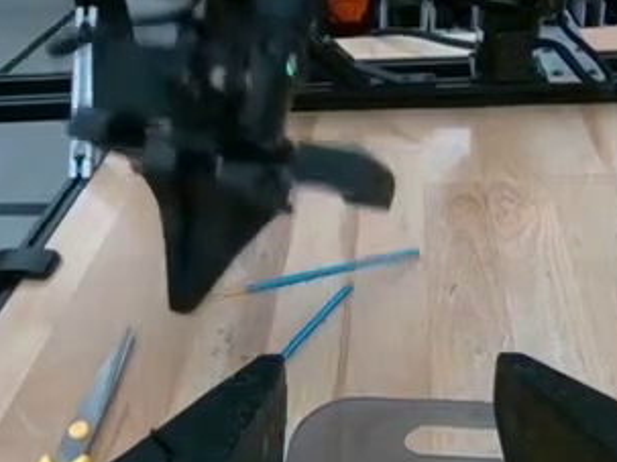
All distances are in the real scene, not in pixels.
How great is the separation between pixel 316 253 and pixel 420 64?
28.2 centimetres

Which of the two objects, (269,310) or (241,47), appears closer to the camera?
(241,47)

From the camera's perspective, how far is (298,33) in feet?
1.070

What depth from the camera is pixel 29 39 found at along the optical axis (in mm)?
3206

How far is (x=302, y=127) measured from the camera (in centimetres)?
60.1

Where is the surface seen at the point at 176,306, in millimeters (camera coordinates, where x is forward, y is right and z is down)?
(349, -70, 40)

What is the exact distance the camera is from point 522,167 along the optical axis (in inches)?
20.27

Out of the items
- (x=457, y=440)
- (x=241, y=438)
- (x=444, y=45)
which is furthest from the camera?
(x=444, y=45)

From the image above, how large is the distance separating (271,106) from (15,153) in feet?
7.822

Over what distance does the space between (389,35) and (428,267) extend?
1.371 ft

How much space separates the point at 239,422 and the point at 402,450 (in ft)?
0.628

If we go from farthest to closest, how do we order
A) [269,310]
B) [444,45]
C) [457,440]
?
[444,45] → [269,310] → [457,440]

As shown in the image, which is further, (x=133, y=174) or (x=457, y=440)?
(x=133, y=174)

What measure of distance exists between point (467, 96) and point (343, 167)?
1.163 ft

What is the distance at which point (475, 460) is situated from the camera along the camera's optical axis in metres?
0.250

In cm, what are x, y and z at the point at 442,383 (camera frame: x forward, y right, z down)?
(34.8, 7.2, 8.3)

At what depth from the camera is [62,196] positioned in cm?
54.4

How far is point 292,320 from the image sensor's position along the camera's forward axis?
15.74 inches

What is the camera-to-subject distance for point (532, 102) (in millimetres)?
597

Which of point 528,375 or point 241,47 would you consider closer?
point 528,375

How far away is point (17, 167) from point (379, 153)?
210.9 centimetres

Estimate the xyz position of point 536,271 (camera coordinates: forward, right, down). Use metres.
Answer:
(0.415, 0.146, 0.026)

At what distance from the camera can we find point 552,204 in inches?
18.53
